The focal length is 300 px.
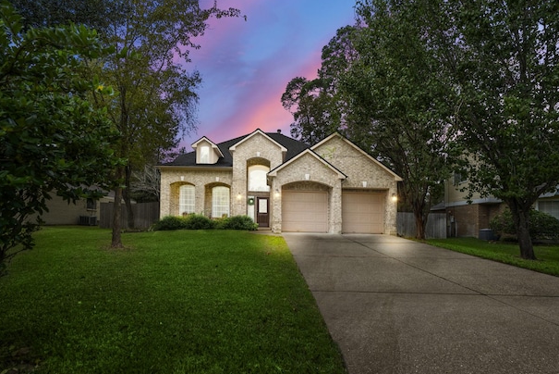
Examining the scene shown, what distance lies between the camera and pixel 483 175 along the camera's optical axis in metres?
9.76

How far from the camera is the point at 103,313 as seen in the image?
13.5 ft

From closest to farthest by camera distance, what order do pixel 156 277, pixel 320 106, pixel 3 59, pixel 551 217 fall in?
pixel 3 59, pixel 156 277, pixel 551 217, pixel 320 106

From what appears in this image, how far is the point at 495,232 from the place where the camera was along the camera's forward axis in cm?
1824

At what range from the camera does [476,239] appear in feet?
65.1

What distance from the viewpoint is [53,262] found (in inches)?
298

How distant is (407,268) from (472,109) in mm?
6146

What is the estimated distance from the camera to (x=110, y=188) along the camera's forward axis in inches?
121

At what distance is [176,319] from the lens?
154 inches

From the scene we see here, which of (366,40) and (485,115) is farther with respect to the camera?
(366,40)

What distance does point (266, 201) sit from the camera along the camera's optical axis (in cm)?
2107

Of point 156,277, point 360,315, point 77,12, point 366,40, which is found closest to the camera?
point 360,315

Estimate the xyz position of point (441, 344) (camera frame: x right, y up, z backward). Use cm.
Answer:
(187, -183, -353)

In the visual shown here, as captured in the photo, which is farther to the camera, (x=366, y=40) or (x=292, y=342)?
(x=366, y=40)

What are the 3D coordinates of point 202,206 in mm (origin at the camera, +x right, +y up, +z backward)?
(-5287, -1368, -20603)

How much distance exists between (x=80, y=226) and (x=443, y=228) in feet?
93.5

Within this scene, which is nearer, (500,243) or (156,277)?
(156,277)

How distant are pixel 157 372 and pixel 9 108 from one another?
2.46 m

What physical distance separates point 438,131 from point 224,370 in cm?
1375

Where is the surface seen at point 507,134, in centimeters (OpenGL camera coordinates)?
(623, 143, -834)

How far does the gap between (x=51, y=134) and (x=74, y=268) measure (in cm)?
578

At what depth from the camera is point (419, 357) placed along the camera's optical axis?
128 inches

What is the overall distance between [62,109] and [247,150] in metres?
17.9
